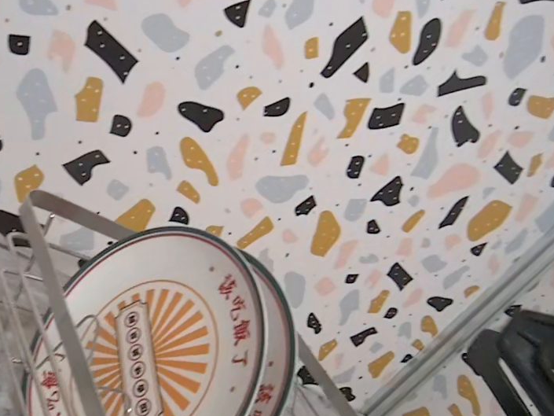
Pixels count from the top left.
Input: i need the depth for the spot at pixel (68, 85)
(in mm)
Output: 504 mm.
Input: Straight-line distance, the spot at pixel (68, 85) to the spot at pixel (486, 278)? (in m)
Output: 0.687 m.
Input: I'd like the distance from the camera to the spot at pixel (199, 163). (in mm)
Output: 599 mm.
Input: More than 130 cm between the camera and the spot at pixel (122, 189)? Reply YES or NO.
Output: NO.
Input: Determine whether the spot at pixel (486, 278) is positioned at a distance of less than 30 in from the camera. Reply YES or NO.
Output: NO.
